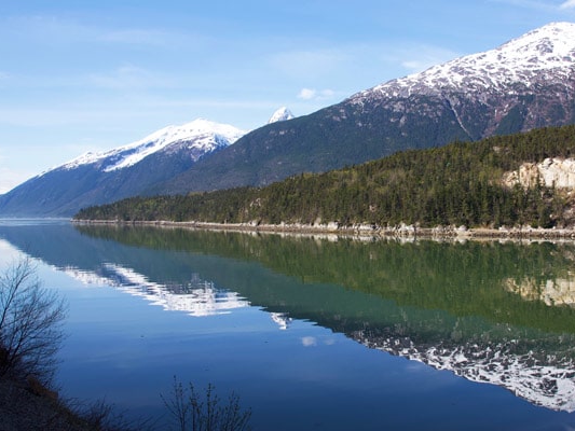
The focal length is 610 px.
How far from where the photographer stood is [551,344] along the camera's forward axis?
21266 mm

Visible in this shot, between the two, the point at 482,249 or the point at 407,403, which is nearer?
the point at 407,403

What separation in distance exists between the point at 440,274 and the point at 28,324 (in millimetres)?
34090

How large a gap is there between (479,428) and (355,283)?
27147 millimetres

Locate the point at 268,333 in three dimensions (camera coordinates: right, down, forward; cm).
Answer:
(-76, 473, 2449)

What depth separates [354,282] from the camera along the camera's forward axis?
135ft

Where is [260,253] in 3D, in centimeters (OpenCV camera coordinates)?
(-292, 425, 6785)

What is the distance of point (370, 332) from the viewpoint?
2424 centimetres

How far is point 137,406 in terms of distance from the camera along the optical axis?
617 inches

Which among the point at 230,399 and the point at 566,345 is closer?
the point at 230,399

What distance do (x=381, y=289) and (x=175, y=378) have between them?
21.9 m

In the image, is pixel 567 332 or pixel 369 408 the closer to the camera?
pixel 369 408

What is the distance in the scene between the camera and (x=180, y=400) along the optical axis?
1585 cm

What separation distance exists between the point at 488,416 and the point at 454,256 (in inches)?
1825

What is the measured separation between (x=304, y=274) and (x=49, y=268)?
2278 centimetres

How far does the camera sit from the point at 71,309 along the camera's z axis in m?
31.8

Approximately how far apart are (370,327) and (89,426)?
1516 centimetres

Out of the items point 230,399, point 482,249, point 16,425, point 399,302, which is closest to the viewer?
point 16,425

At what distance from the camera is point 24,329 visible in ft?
53.2

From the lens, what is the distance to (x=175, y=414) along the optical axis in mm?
14937

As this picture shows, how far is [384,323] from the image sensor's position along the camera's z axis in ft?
85.3

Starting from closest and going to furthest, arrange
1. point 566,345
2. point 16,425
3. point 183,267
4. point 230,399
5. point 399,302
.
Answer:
point 16,425
point 230,399
point 566,345
point 399,302
point 183,267

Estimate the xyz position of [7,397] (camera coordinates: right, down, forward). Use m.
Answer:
(-5.59, 3.65, 12.70)
